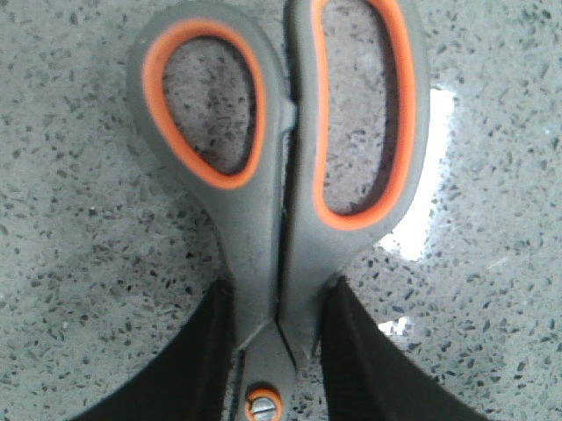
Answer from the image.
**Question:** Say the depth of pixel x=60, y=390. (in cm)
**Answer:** Maybe 13.1 cm.

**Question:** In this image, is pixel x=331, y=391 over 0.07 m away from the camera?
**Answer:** yes

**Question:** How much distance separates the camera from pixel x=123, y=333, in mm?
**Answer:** Pixel x=123, y=333 sits about 128 mm away.

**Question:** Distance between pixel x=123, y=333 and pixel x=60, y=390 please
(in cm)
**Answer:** Close to 2.7 cm.

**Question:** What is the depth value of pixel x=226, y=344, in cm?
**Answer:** Approximately 9.5 cm.

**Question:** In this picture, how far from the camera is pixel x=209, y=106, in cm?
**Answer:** Depth: 12.0 cm.

